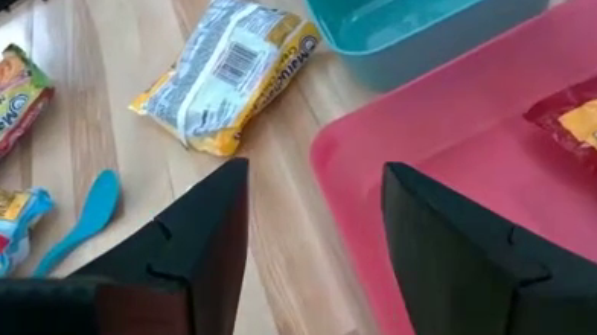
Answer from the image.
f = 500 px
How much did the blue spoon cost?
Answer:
I can't tell the spoon's price from the photo.
Is the silver-backed pack located at (226, 70) small enough across to fit a 7.4 inches opening?
Answer:
yes
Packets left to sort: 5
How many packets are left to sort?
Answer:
5 packets
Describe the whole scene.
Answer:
A dark two-fingered gripper is over a light wooden surface, with a pink bin on the right and a teal bin at the top. Several colorful snack packets and a blue spoon lie on the wood, and another packet is inside the pink bin.
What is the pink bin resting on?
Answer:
A wooden surface
